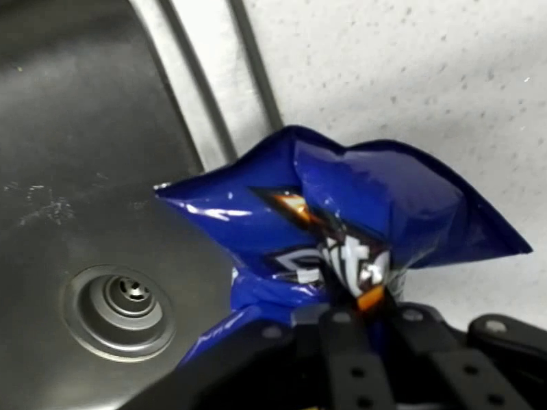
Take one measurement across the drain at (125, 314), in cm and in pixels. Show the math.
Actual span ≈ 11.3 cm
Opposite edges: (63, 303), (173, 323)
Apparent span = √((173 - 63)² + (323 - 303)²) = 112 px
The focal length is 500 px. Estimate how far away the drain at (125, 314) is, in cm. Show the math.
Distance from the camera = focal length × actual span / apparent span = 500 × 11.3 / 112 = 50.4 cm
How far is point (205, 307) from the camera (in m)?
0.488
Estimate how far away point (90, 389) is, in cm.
55.4
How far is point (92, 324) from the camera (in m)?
0.525
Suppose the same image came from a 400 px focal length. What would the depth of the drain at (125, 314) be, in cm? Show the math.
Distance from the camera = focal length × actual span / apparent span = 400 × 11.3 / 112 = 40.4 cm
